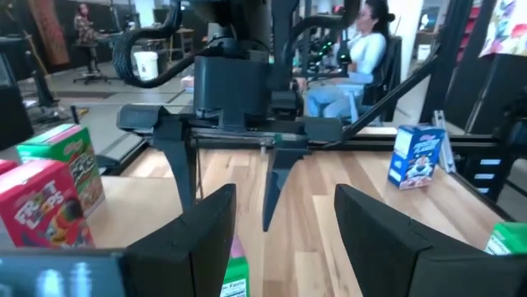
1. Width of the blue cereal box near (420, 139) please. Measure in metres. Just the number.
0.088
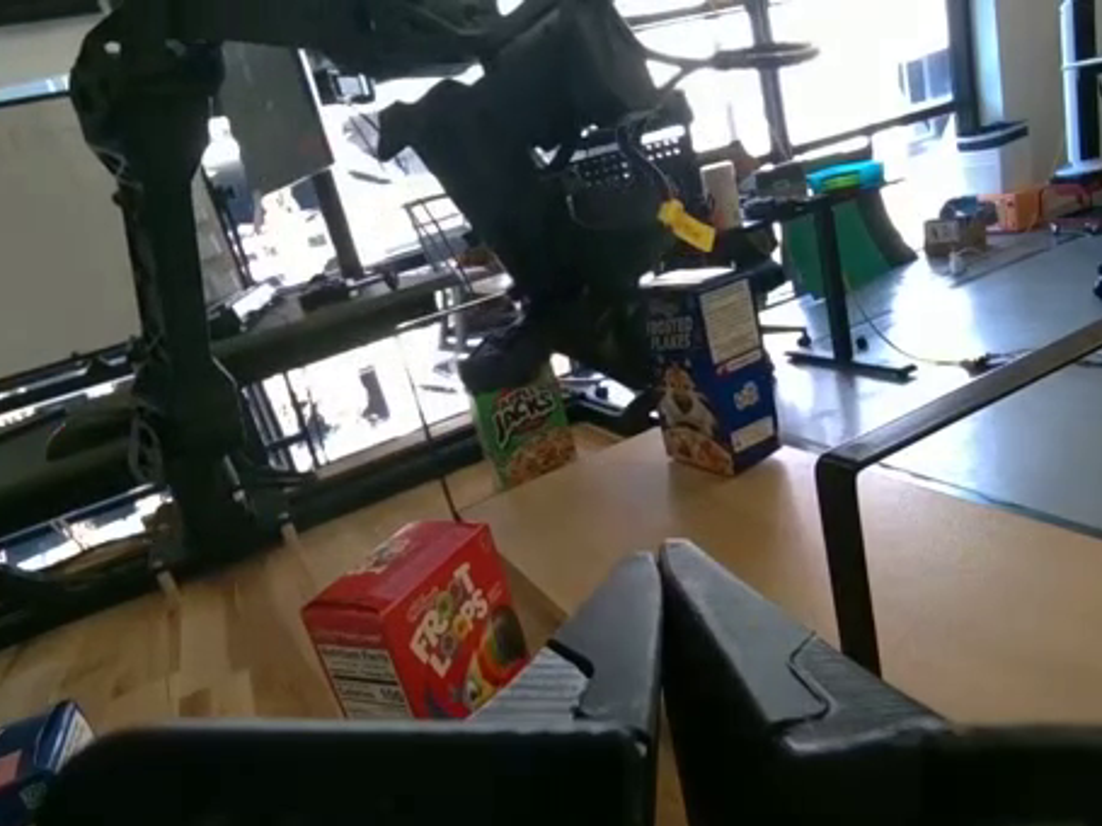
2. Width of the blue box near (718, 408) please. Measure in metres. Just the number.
0.073
